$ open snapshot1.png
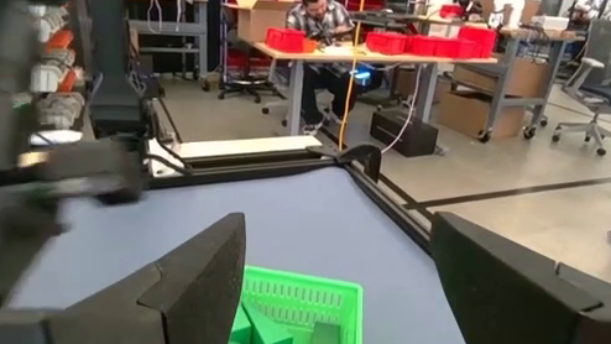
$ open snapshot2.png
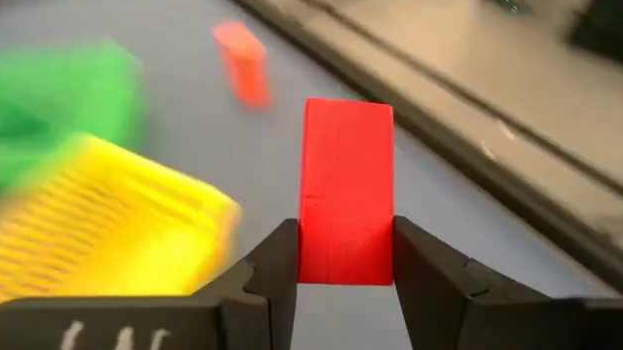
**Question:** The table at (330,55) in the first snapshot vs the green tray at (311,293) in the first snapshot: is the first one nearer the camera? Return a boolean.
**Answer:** False

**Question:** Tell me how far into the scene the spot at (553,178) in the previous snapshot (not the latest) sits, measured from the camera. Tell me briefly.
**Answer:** Estimated at 9 ft.

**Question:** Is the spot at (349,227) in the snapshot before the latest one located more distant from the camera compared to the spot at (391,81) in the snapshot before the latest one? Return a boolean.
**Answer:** False

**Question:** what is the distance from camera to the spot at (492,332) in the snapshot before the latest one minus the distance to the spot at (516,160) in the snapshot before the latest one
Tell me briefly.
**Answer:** Something like -10 ft.

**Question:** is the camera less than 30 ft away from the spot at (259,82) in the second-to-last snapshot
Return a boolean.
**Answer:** True

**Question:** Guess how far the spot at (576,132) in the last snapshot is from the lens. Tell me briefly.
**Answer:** 4 ft from the camera.

